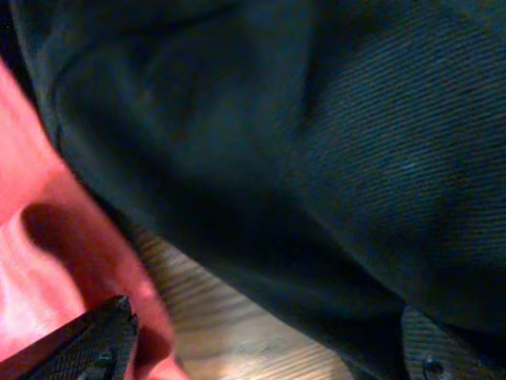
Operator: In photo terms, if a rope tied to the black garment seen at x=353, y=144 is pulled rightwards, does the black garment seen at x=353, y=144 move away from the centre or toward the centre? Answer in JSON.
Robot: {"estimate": "away from the centre"}
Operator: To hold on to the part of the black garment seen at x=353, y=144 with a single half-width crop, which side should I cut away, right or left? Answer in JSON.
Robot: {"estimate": "left"}
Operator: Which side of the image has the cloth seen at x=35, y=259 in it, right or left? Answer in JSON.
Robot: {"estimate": "left"}
